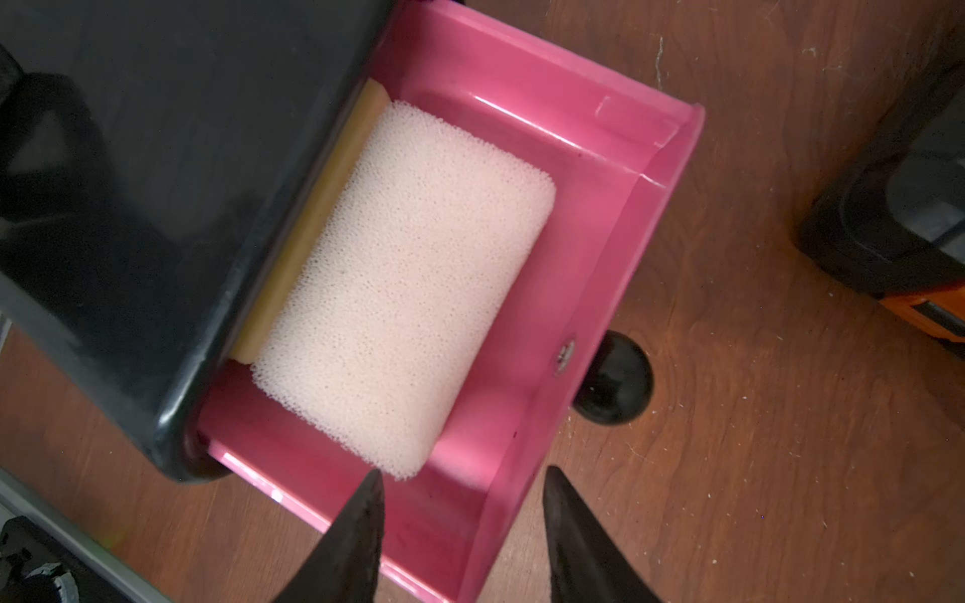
In the gripper frame, the yellow sponge @ (373, 99)'s up/down displacement from the approach line is 3.6 inches up.
Along where the gripper points, the separation between its tips and the yellow sponge @ (373, 99) is 3.0 inches.
Relative to the gripper, the yellow sponge @ (373, 99) is on the left.
